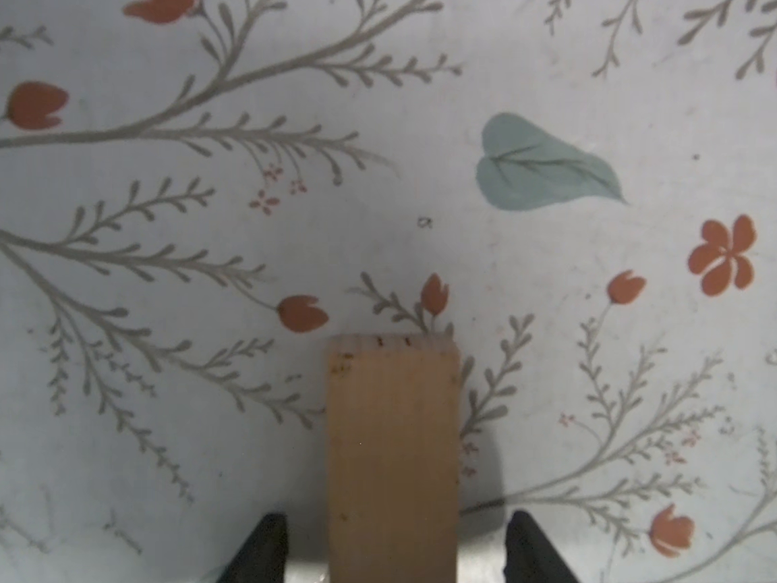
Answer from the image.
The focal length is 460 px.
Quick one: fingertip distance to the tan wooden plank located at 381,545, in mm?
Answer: It's 14 mm.
